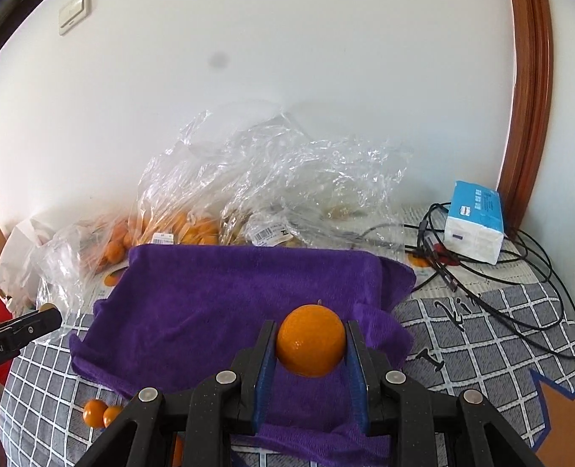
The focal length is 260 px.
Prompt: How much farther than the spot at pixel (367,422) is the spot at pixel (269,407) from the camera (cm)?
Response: about 13.6 centimeters

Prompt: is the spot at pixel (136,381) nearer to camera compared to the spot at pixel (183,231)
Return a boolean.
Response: true

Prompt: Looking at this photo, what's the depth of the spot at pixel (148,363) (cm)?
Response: about 23.5 centimeters

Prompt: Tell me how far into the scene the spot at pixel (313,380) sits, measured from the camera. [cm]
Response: about 20.7 centimeters

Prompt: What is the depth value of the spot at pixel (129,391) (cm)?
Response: about 18.1 centimeters

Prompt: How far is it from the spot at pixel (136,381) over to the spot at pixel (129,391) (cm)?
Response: about 3.9 centimeters

